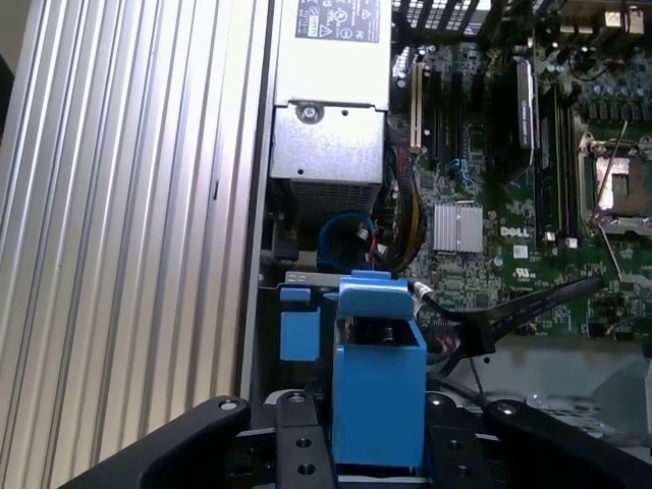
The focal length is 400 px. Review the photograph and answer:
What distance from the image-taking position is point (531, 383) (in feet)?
1.17

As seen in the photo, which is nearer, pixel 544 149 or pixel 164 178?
pixel 544 149

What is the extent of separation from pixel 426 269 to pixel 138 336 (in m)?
0.27

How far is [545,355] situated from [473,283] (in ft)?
0.31

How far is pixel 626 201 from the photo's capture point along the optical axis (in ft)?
1.20

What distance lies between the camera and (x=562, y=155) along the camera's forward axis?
0.37 metres

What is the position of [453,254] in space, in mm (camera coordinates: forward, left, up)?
(359, -113, -5)

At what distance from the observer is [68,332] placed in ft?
1.21

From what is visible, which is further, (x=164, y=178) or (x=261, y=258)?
(x=164, y=178)

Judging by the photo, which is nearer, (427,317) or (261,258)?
(261,258)

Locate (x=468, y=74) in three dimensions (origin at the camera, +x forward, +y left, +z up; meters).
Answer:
(0.384, -0.136, 0.167)

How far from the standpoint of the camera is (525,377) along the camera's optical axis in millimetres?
357

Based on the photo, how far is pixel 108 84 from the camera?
0.41 metres

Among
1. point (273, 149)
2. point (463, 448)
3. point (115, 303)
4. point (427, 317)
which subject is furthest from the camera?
point (115, 303)

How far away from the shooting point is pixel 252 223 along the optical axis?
214mm

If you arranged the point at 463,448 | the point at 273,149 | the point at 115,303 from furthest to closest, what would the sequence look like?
the point at 115,303 → the point at 273,149 → the point at 463,448

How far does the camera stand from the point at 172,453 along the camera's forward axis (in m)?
0.09

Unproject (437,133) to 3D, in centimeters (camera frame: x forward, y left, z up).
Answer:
(37.3, -10.3, 10.7)

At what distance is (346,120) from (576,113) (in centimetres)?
27.7

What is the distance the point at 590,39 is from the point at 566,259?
0.21 m

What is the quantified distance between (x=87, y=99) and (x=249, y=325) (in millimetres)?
345

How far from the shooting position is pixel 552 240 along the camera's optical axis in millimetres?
355

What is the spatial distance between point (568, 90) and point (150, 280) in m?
0.43
